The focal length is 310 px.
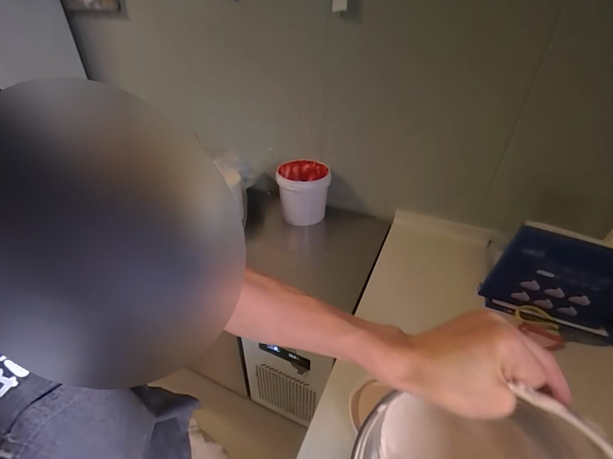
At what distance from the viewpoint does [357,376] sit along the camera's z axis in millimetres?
604

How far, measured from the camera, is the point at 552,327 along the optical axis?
79.9 cm

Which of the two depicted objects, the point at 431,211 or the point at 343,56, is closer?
the point at 343,56

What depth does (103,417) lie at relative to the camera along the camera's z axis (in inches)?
8.41

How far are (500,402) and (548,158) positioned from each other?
1.159 metres

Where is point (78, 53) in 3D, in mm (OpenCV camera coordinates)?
(-1015, -785, 1372)

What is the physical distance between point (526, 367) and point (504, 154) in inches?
41.94

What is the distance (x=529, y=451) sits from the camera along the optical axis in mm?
385

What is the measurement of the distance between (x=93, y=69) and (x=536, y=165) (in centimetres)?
188.2

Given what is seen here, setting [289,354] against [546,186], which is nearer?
[289,354]

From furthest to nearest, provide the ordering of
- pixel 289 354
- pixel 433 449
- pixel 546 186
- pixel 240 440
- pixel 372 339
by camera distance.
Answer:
pixel 240 440 > pixel 546 186 > pixel 289 354 > pixel 433 449 > pixel 372 339

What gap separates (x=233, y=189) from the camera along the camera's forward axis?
1.077m

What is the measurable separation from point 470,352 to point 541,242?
622mm

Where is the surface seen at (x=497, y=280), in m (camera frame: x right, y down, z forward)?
(0.493, 0.133, 0.797)

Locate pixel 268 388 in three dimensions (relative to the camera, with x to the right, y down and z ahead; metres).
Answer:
(-0.139, 0.581, 1.121)

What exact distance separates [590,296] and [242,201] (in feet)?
3.415

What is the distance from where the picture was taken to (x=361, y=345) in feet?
0.896

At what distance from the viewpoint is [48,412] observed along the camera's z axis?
0.191 metres

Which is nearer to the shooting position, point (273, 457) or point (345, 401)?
point (345, 401)

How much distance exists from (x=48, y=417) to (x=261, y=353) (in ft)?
2.824

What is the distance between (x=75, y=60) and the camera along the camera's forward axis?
1.389 meters

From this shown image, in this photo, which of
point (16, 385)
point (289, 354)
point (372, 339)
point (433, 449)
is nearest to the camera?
point (16, 385)

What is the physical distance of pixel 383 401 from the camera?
300 millimetres
